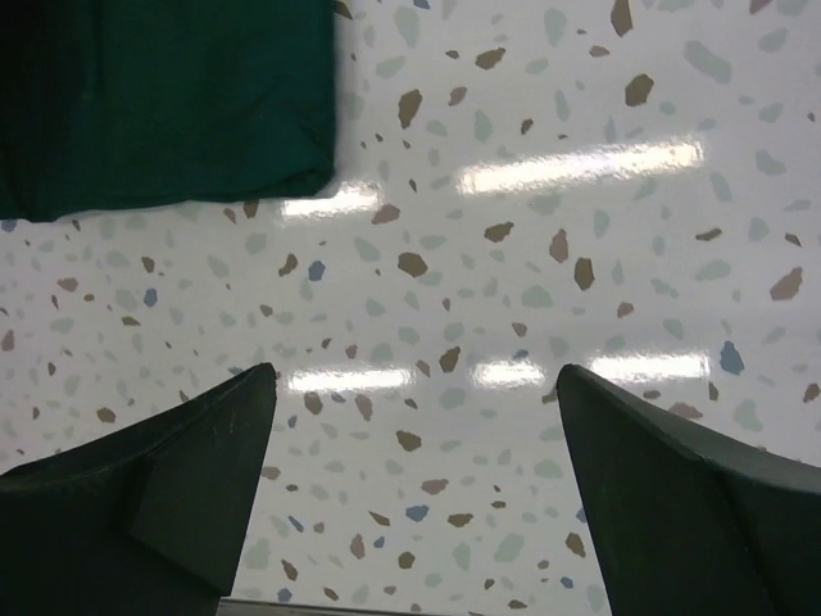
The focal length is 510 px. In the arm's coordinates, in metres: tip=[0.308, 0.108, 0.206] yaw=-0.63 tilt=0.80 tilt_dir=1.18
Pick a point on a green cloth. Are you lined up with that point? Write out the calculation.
Green cloth: at (141, 103)
Where the gripper would land if lowered straight down: (489, 311)
Offset right in the image ≈ -0.241 m
Offset up in the image ≈ 0.144 m
Image right, in the arm's axes = (cos(yaw), sin(yaw)) = (cos(-0.63), sin(-0.63)) = (0.808, -0.589)
Image up, in the arm's axes = (-sin(yaw), cos(yaw)) = (0.589, 0.808)
Move = offset right · image right + offset up · image up = -0.241 · (0.808, -0.589) + 0.144 · (0.589, 0.808) = (-0.110, 0.258) m
Goal = tip + move = (0.308, 0.108) + (-0.110, 0.258) = (0.198, 0.366) m
Distance to move = √((-0.110)² + 0.258²) = 0.280 m
Lined up (within 0.02 m)? 0.280 ≥ 0.02, so no
